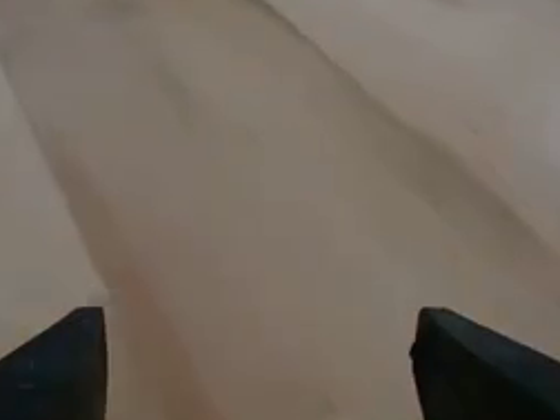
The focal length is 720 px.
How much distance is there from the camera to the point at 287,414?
0.218 metres

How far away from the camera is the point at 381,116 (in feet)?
1.024

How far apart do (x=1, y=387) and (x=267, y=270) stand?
0.185 metres

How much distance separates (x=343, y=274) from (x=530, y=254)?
6.3cm

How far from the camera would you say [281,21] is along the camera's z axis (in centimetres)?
37.0

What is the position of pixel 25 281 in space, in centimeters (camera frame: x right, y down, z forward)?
(-9.4, 2.6, 25.8)

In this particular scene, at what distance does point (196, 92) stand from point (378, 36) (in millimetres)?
93

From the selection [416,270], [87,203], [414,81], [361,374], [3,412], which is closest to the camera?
[3,412]

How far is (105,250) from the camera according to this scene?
10.51 inches

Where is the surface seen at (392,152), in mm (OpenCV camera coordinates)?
(44, -23, 296)

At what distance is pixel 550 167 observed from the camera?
285 mm

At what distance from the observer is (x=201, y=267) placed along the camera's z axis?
259 millimetres

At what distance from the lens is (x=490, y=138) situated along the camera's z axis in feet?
0.979

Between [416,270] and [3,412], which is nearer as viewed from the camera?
[3,412]

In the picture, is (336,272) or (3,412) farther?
(336,272)

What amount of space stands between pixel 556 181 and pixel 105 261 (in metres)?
0.170

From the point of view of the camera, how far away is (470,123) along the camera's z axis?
0.305m

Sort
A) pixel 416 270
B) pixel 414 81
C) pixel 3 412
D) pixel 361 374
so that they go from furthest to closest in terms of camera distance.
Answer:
pixel 414 81 → pixel 416 270 → pixel 361 374 → pixel 3 412

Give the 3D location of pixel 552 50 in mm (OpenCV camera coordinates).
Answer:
(120, -72, 338)

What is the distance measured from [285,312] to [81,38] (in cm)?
20.7

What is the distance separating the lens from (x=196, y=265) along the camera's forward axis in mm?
260

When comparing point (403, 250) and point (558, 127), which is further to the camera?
point (558, 127)

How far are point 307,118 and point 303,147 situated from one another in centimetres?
1.9
